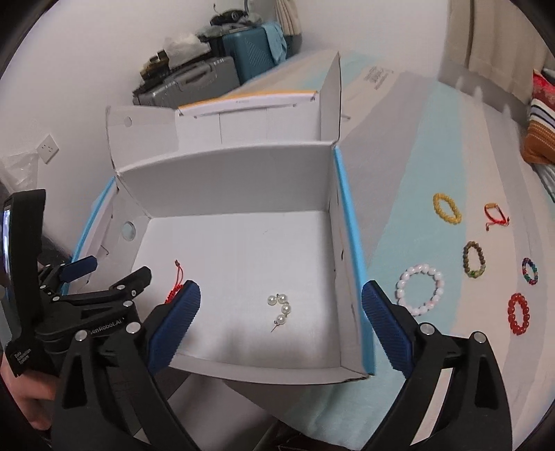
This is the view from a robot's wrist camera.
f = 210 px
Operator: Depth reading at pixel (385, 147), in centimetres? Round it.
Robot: ~41 centimetres
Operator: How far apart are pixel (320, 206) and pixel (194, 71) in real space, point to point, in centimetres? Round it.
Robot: ~80 centimetres
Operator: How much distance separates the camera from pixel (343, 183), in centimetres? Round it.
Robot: ~19 centimetres
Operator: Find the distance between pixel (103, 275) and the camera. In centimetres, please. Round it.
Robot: ~22 centimetres
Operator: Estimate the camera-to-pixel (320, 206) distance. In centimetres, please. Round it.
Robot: ~31 centimetres
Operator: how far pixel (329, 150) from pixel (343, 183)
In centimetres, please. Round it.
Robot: ~6 centimetres
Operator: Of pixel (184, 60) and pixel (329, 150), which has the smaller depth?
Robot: Pixel (329, 150)
